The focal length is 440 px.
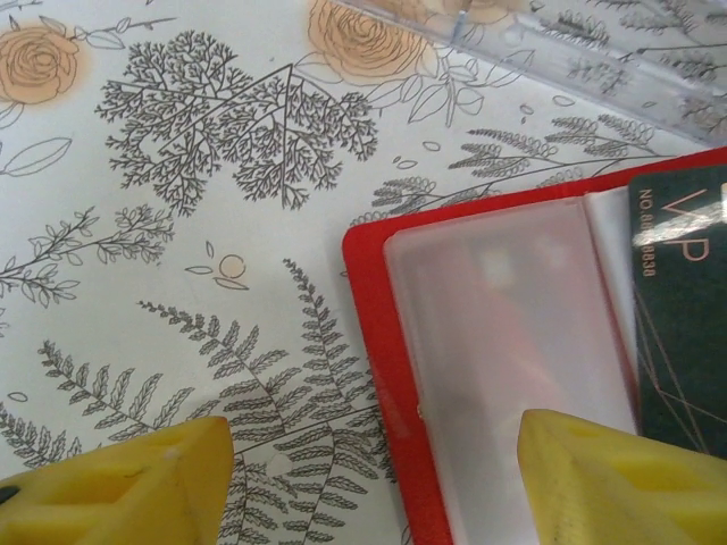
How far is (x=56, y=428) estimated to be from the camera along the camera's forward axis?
0.121 m

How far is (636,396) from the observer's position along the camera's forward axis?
5.00 inches

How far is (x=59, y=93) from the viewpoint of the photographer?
0.136 m

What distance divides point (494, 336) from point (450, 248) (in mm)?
28

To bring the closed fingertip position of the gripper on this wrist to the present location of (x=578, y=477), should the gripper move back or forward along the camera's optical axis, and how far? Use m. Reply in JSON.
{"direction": "back", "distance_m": 0.026}

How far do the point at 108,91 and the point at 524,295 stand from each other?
0.142 meters

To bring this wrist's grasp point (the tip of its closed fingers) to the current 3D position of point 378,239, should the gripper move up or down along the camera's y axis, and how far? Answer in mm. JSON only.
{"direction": "up", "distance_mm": 44}

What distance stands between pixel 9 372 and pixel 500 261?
0.467 feet

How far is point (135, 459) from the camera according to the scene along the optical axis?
72 millimetres

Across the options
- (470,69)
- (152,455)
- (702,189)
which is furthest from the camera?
(470,69)

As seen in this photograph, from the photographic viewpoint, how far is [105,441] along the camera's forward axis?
121 millimetres

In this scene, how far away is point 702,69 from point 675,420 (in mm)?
118

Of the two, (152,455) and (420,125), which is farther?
(420,125)

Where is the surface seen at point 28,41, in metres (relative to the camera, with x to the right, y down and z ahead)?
(-0.106, -0.073, 0.138)

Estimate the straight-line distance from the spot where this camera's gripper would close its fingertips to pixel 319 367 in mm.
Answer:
38

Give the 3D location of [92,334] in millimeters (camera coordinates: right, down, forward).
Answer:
(-79, 17, 125)

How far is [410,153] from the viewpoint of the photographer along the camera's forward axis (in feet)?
0.458

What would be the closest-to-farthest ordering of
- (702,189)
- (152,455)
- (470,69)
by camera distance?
1. (152,455)
2. (702,189)
3. (470,69)

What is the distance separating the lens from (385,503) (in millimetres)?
123

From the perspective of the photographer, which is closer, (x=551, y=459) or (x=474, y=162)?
(x=551, y=459)

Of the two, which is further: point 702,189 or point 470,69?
point 470,69

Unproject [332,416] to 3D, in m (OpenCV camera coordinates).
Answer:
(-0.010, 0.041, 0.126)

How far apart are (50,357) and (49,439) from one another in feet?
0.074

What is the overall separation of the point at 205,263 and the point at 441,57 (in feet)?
0.331

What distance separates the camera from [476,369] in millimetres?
126

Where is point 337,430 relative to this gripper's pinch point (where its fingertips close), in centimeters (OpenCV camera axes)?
(-1.0, 1.0, 3.2)

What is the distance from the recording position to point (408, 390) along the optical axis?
12.5 centimetres
